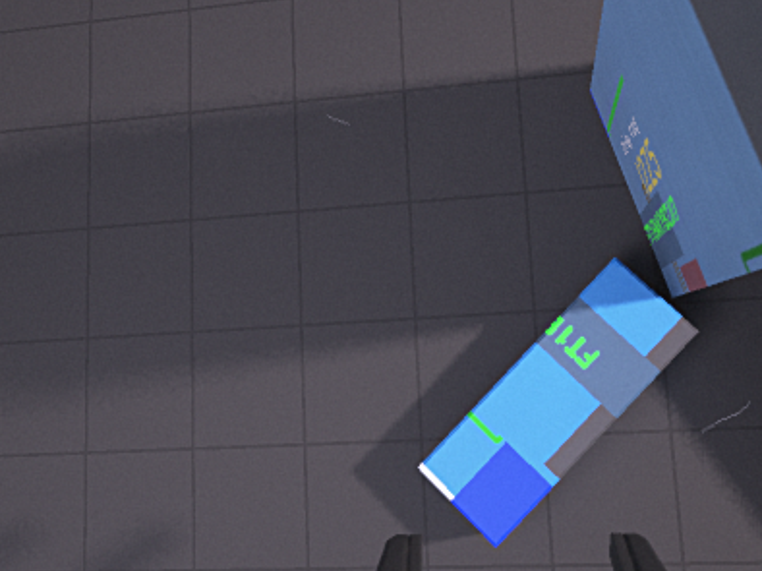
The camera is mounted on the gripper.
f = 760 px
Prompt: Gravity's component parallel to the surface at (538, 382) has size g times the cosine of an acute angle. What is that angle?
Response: 90°.

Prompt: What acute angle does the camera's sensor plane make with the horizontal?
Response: 13°.

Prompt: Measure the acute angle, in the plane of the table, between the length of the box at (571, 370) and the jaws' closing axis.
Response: 46°.

